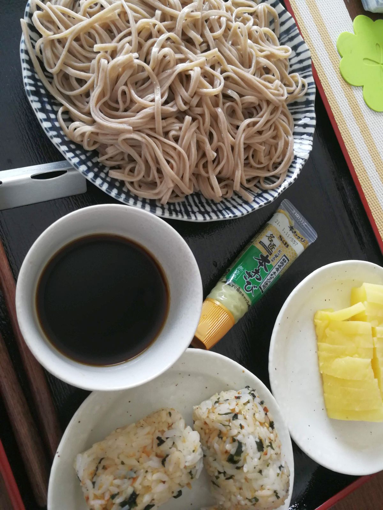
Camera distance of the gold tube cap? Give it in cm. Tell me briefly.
I'd estimate 39.8 centimeters.
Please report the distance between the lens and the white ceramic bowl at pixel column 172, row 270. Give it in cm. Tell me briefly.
The white ceramic bowl at pixel column 172, row 270 sits about 33.9 centimeters away.
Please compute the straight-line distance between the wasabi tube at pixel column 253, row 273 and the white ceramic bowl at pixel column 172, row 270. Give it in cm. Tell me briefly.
My estimate is 9.9 centimeters.
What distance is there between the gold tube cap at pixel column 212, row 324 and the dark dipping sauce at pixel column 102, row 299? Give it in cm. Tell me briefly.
I get 9.5 centimeters.
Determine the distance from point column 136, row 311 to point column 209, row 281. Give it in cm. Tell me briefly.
The distance is about 9.4 centimeters.
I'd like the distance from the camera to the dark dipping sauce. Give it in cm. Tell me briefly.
The dark dipping sauce sits about 34.1 centimeters away.
